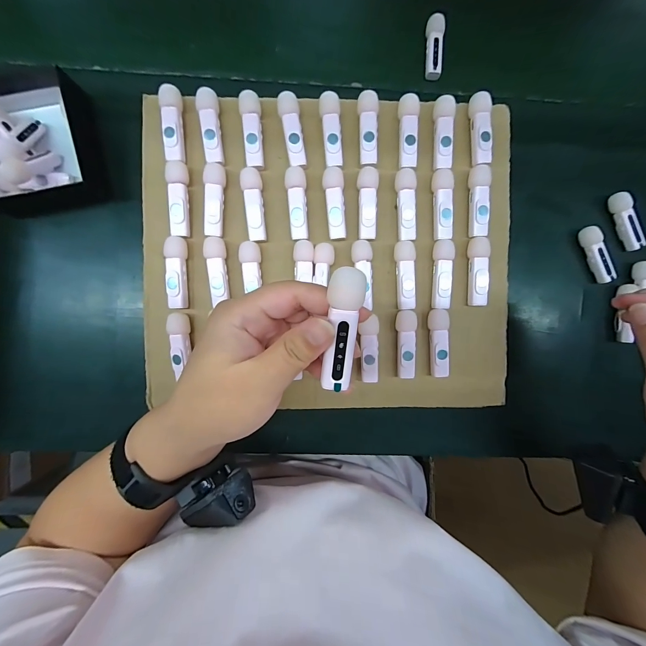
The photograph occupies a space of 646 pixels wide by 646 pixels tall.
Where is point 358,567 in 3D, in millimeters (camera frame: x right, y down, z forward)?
(25, 173, 219)

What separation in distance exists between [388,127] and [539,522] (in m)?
0.588

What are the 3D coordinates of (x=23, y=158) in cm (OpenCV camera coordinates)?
(-28.3, -15.5, 29.2)

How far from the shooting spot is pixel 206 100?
0.899 ft

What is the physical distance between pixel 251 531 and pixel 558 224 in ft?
1.420

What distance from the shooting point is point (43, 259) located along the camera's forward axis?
0.335 metres

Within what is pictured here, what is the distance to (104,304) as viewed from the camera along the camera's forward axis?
33.5 centimetres

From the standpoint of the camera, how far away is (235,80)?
0.343 meters

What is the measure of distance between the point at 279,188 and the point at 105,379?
27.5 cm

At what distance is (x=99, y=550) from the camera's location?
0.232m

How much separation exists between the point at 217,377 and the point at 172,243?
0.173 metres

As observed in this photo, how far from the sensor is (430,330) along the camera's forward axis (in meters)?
0.296

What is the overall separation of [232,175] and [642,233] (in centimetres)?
44.5

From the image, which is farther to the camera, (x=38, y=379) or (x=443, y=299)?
(x=38, y=379)

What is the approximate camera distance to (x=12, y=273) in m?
0.334

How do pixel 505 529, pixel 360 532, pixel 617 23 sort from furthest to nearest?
pixel 505 529, pixel 617 23, pixel 360 532

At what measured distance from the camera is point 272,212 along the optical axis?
0.296m

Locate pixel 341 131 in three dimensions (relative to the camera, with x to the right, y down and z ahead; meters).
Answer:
(0.017, -0.180, 0.290)

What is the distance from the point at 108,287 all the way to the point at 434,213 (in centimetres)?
34.8

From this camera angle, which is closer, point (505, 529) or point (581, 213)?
point (581, 213)

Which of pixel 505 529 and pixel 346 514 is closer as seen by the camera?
pixel 346 514

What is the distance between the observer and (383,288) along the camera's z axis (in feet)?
1.000

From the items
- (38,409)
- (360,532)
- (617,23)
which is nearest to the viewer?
(360,532)
